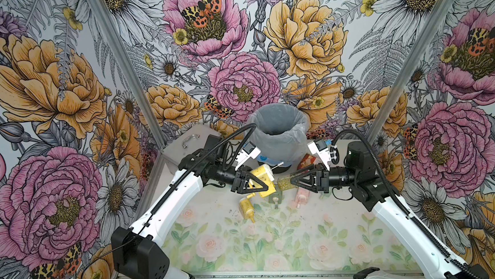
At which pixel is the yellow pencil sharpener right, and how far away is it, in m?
(247, 209), 0.883 m
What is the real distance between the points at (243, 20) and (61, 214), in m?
0.88
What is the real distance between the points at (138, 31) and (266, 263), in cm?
101.9
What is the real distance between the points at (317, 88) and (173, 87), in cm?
67.5
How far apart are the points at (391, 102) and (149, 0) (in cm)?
110.8
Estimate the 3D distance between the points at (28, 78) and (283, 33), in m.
0.79
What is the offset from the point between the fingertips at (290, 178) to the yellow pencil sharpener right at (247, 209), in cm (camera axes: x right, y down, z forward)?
-14.1, 14.3, 24.0
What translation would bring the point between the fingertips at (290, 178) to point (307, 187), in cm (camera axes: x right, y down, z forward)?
4.2, 2.2, -3.9
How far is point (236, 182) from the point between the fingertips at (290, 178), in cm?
16.3
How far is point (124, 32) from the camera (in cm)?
84.0
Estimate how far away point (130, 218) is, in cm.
97.6
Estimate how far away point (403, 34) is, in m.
0.85
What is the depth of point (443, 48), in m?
0.78
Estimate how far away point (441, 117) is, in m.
0.79
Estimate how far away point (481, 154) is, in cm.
65.3
